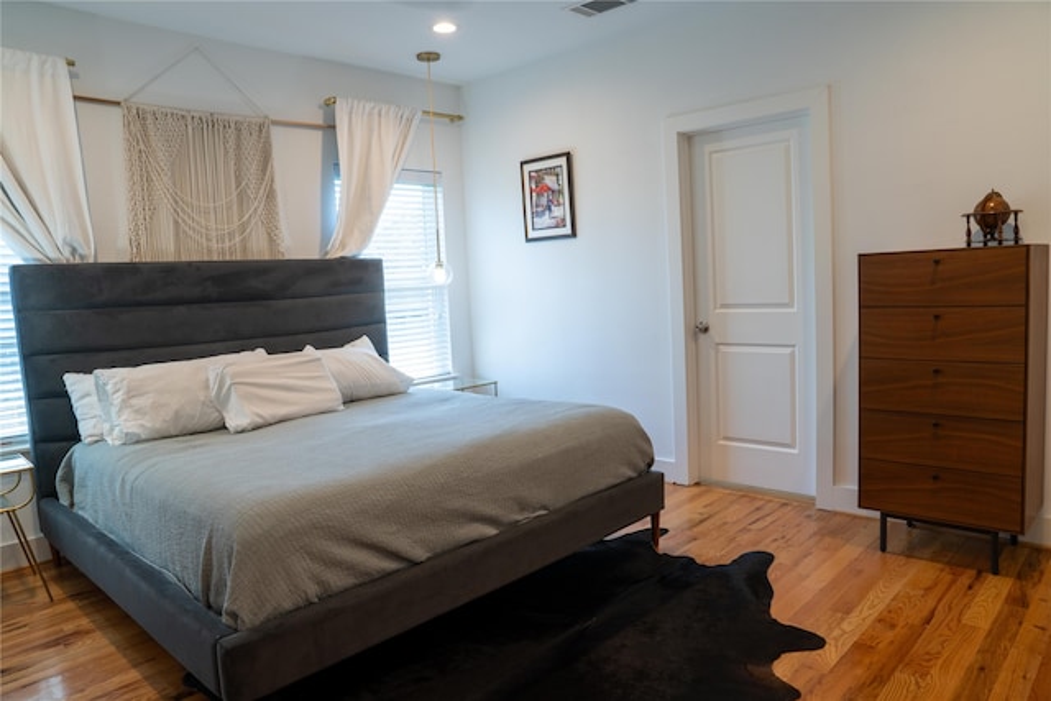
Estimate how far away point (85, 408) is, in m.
3.193
